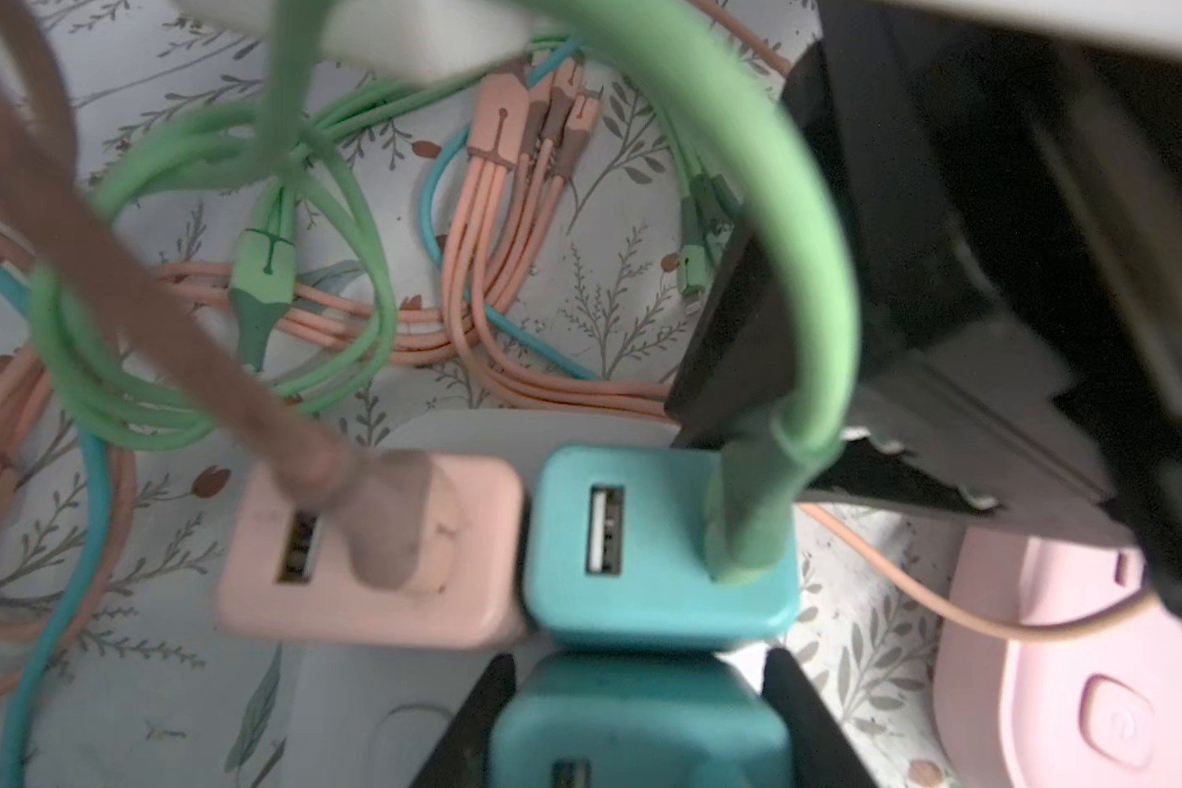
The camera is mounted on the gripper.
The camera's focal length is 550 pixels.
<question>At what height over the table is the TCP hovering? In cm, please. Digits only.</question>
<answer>5.8</answer>
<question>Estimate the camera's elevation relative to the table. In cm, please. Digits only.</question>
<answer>16.3</answer>
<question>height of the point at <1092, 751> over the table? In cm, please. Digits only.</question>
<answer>3.0</answer>
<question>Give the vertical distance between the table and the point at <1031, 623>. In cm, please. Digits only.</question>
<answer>3.0</answer>
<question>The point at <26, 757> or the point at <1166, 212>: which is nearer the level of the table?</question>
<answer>point at <26, 757></answer>
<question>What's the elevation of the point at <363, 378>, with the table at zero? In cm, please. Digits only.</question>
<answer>0.0</answer>
